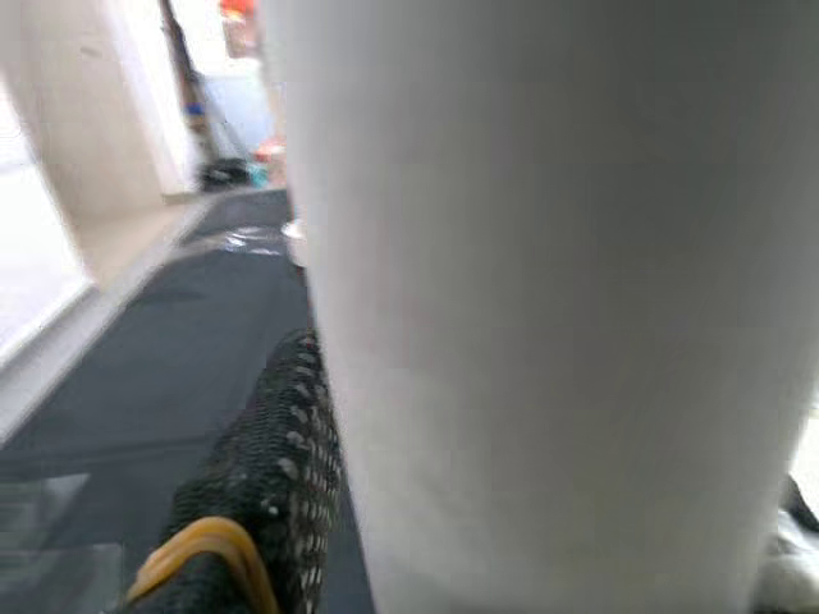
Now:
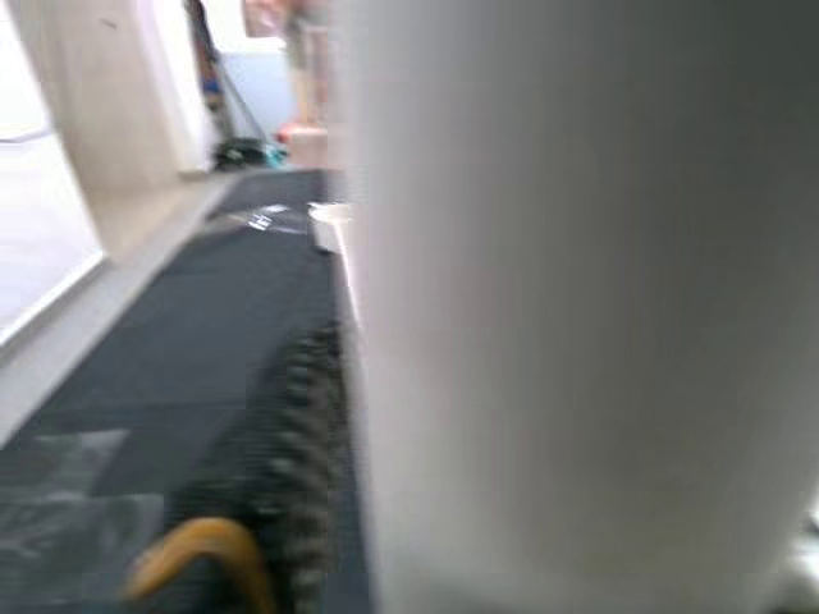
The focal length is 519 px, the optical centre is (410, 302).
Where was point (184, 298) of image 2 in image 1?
[158, 325]
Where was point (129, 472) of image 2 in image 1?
[92, 518]
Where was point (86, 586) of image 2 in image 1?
out of view
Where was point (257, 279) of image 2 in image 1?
[234, 302]
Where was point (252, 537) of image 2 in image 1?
on the gripper
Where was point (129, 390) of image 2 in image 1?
[96, 427]
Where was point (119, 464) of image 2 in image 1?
[81, 510]
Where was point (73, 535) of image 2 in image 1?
[24, 594]
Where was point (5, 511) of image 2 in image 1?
out of view
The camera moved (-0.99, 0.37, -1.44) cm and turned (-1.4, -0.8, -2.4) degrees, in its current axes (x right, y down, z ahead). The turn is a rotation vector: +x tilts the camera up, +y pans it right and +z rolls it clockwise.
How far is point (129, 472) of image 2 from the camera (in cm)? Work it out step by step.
Match in image 1: (92, 518)
Lens distortion: small
With the camera's turn undone = (92, 518) rotated by (1.4, 0.8, 2.4) degrees = (96, 488)
Disparity in x = 96 - 129 = -33 px
Pixels from centre = 96 - 410 = -314 px
Depth = (focal length * move right - pixels from centre * move ahead) / disparity = (519 * (-0.99) - (-314) * (-1.44)) / (-33) = (-513.81 - 452.16) / (-33) = -965.97 / (-33) = 29.3 cm
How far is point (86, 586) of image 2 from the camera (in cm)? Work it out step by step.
Match in image 1: out of view, so can't triangulate
Depth ~ 23.1 cm
